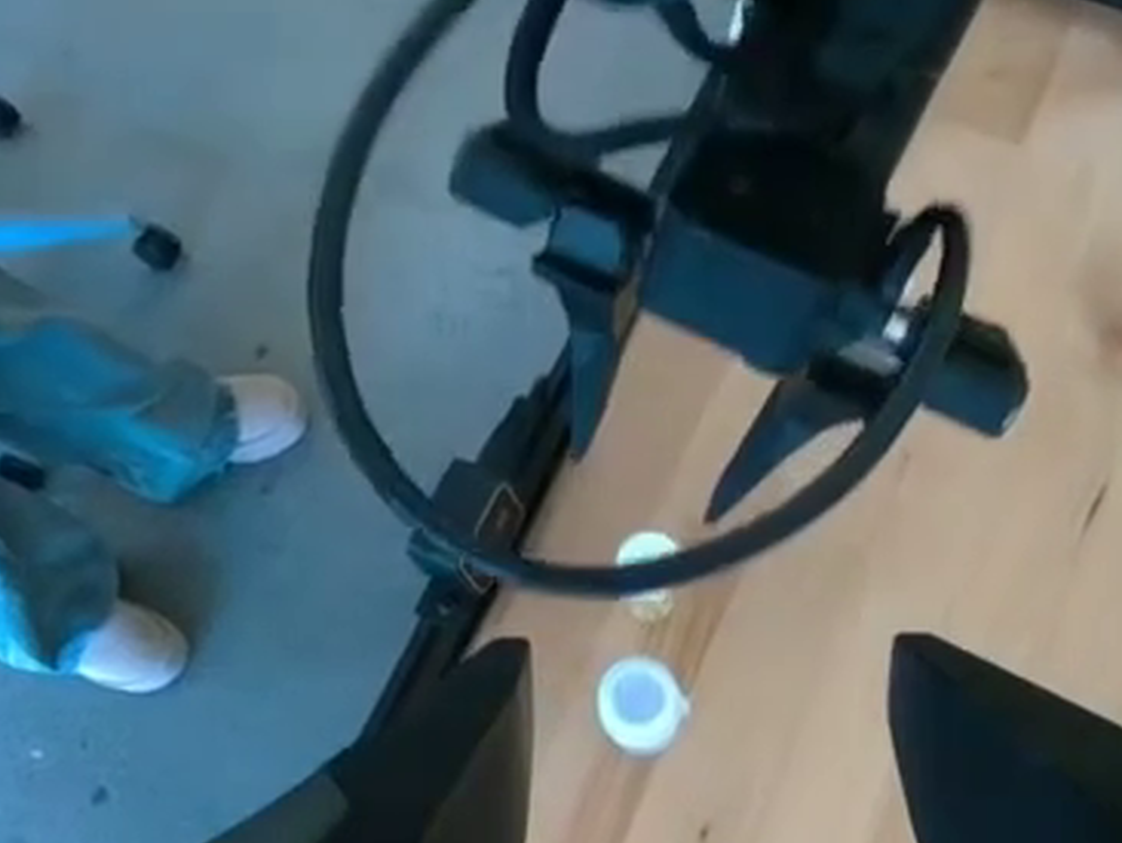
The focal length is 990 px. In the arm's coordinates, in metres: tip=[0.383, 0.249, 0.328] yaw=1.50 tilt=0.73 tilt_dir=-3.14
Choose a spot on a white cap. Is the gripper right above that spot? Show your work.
White cap: pixel (642, 703)
Where the gripper would land: (687, 831)
Gap right in the image ≈ -0.017 m
Gap up in the image ≈ 0.043 m
Image right, in the arm's axes = (cos(yaw), sin(yaw)) = (cos(1.50), sin(1.50)) = (0.071, 0.997)
Image up, in the arm's axes = (-sin(yaw), cos(yaw)) = (-0.997, 0.071)
Move = gap right * image right + gap up * image up = -0.017 * (0.071, 0.997) + 0.043 * (-0.997, 0.071) = (-0.044, -0.014) m
New position = tip + move = (0.383, 0.249) + (-0.044, -0.014) = (0.339, 0.235) m
Length of the move = sqrt((-0.044)^2 + (-0.014)^2) = 0.046 m
Lined up (within 0.02 m)? 0.046 >= 0.02, so no
